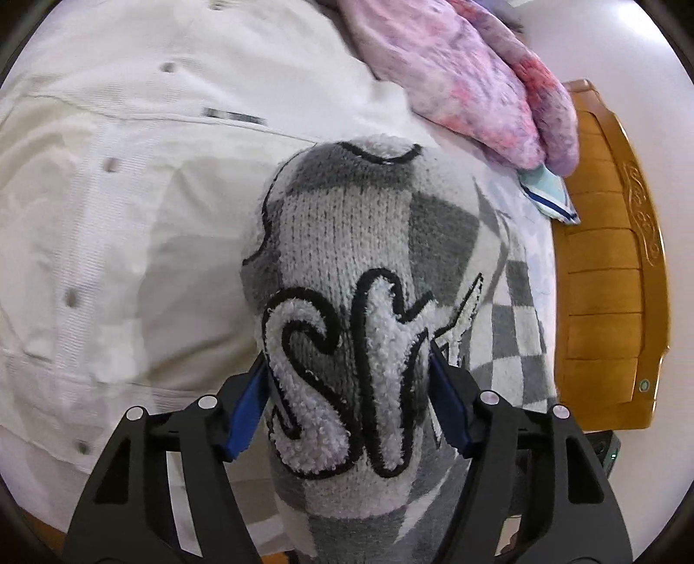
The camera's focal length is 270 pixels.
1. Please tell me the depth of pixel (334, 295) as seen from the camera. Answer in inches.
3.6
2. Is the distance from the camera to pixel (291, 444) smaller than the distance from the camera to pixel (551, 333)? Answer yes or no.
Yes
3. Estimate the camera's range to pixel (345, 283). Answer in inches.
3.6
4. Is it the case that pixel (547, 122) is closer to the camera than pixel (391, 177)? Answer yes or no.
No
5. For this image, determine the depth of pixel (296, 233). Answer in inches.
3.7
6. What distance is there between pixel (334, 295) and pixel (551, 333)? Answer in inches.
43.9
